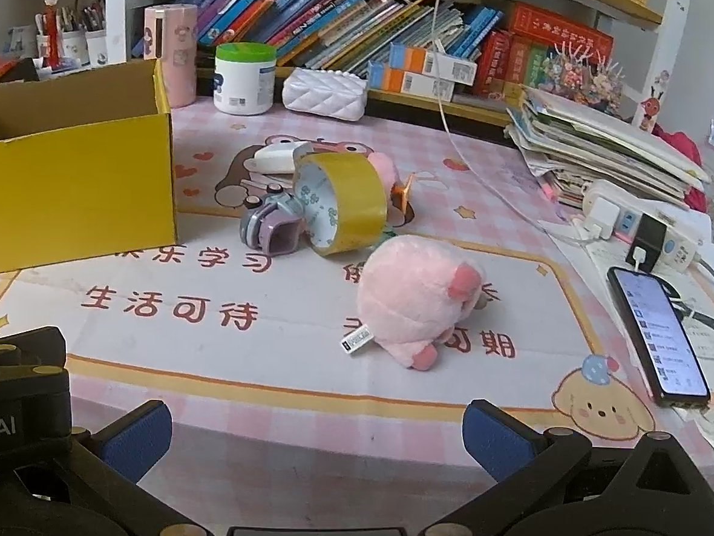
With the origin at the phone and x increasing to the right in the image, is the tape roll's x coordinate positive or negative?
Answer:
Negative
Viewed in portrait after a clockwise quarter-turn, does the phone lie toward the bottom or top?
Answer:
Bottom
